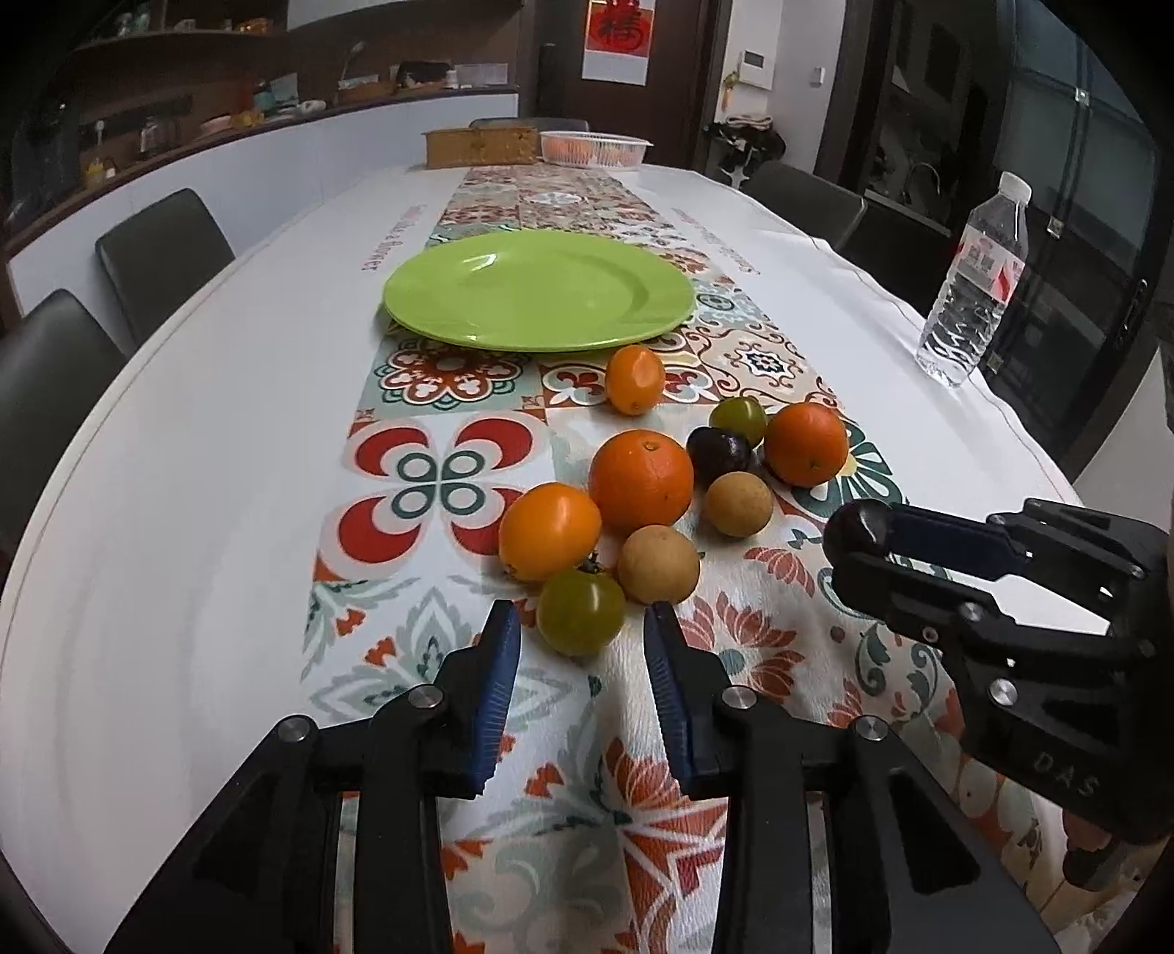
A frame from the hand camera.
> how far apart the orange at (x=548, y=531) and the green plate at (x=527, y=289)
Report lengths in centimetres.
Close to 23.2 centimetres.
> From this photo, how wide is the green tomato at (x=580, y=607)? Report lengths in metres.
0.027 metres, roughly.
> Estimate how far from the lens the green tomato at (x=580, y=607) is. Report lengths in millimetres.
Roughly 130 millimetres from the viewpoint.
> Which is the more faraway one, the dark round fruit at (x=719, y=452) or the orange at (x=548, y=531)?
The dark round fruit, I'd say.
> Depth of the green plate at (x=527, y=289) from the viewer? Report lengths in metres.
0.305 metres.
